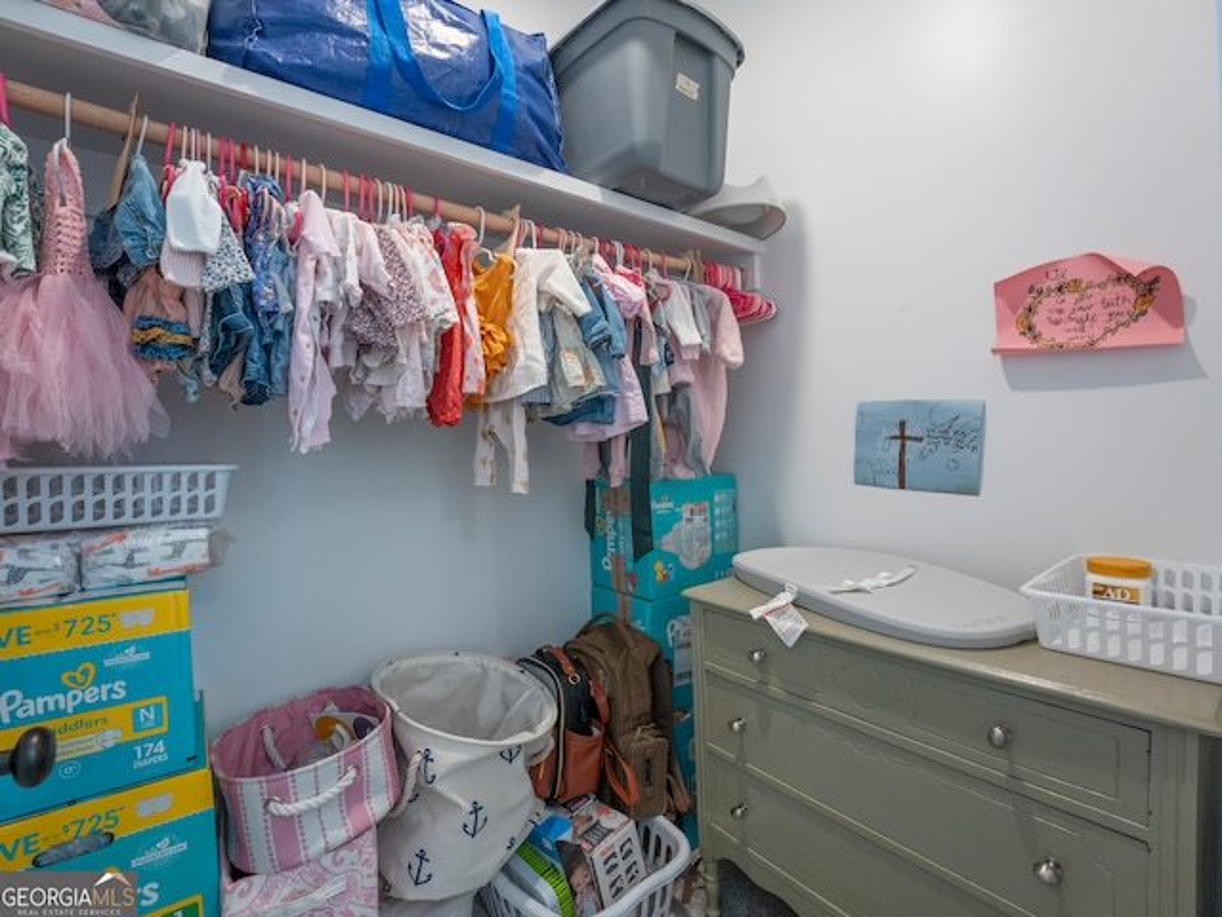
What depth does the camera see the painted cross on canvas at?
5.1 feet.
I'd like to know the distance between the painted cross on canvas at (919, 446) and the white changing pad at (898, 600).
1.4 feet.
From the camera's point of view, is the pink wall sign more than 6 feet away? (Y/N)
N.
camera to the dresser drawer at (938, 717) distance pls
3.8 feet.
